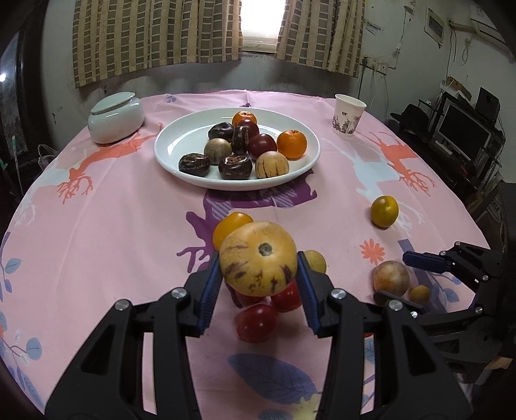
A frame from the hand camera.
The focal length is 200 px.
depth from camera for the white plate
approximately 31.6 centimetres
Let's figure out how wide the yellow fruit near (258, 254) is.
approximately 4.2 centimetres
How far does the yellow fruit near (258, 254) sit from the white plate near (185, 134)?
approximately 29.1 centimetres
